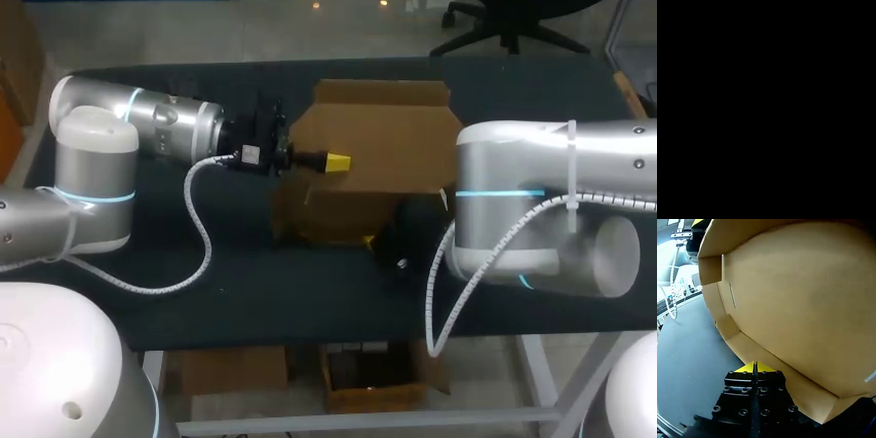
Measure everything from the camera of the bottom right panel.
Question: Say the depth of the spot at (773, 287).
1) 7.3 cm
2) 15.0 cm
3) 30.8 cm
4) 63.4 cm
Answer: 1)

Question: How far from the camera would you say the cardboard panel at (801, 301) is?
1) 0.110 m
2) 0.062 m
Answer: 2)

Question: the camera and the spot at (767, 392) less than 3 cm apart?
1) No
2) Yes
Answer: 1)

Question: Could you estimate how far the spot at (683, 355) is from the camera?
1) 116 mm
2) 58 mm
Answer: 1)

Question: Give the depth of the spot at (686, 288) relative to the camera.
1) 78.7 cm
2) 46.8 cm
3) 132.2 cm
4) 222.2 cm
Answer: 1)

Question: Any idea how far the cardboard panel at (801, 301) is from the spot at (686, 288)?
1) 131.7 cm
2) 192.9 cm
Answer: 1)

